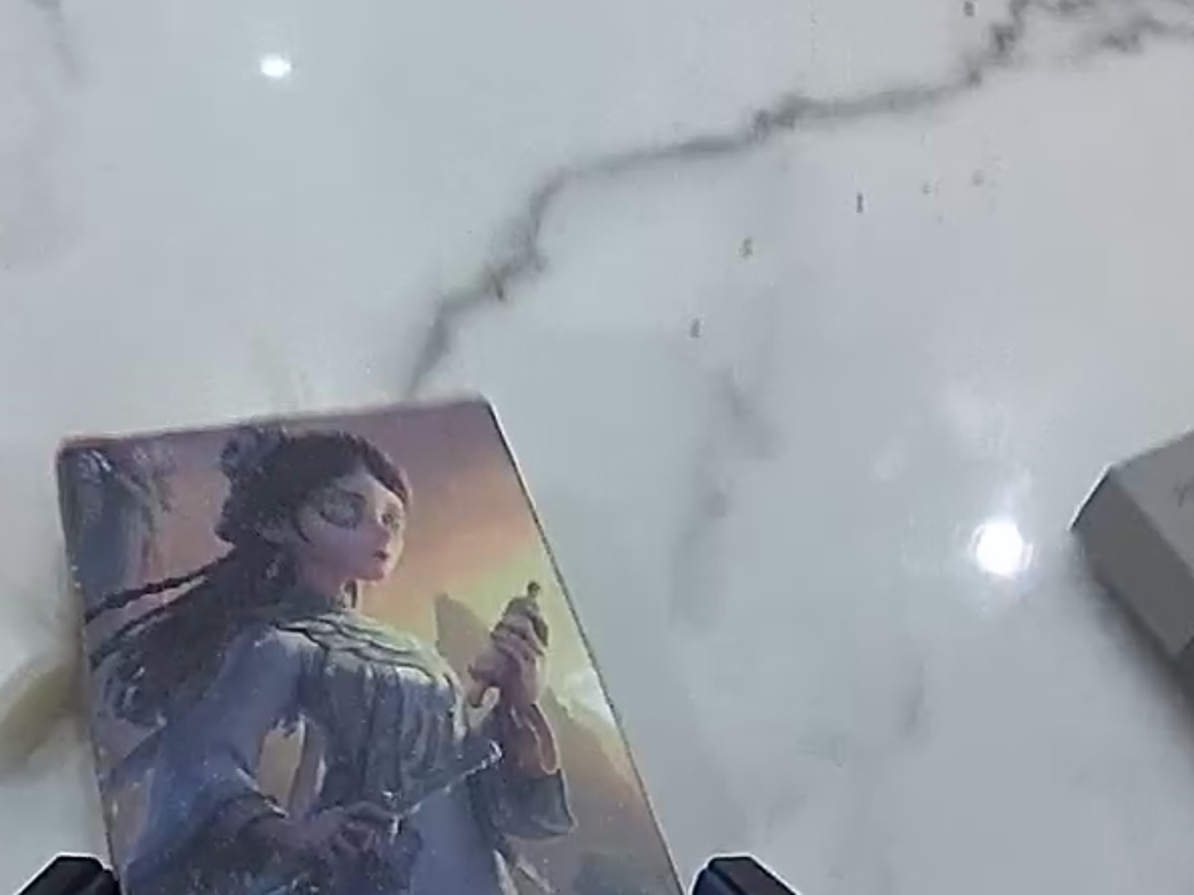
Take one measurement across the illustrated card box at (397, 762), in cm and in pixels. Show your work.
True span ~ 5.4 cm
Opposite edges: (106, 819), (615, 721)
Span in the image = sqrt((615 - 106)**2 + (819 - 721)**2) = 518 px
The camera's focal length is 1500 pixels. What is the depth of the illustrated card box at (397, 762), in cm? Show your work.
Depth = focal length * true span / span in the image = 1500 * 5.4 / 518 = 15.6 cm
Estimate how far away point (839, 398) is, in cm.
23.8
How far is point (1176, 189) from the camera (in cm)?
28.4
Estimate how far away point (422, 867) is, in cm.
14.6
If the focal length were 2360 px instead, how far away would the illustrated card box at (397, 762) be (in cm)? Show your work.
Depth = focal length * true span / span in the image = 2360 * 5.4 / 518 = 24.6 cm
